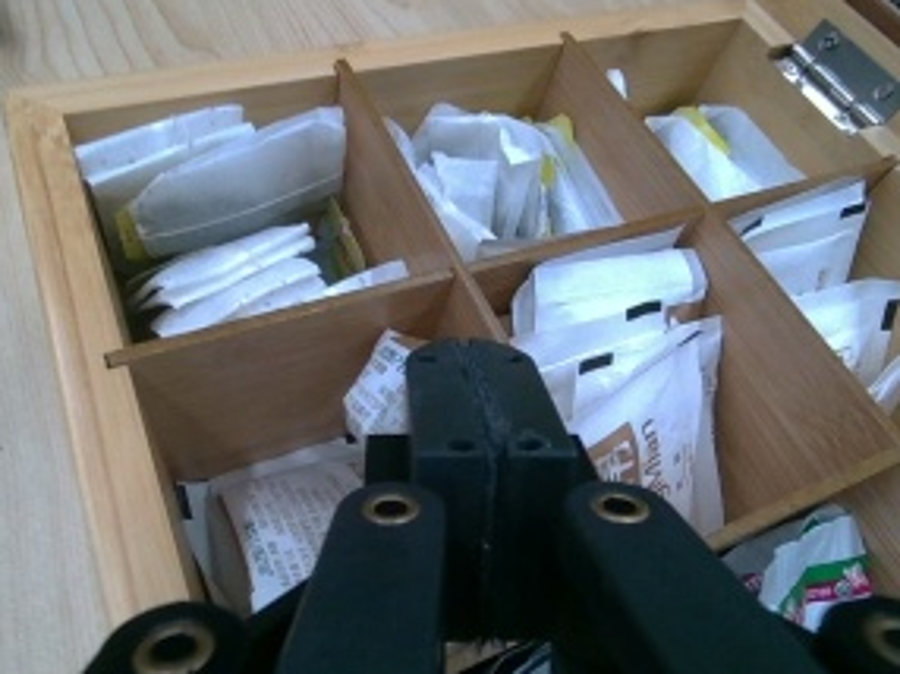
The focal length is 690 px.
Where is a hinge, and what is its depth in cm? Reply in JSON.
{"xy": [857, 92], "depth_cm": 20.5}
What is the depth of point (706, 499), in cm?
17.1
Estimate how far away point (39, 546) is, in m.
0.174
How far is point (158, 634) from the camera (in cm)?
5.6
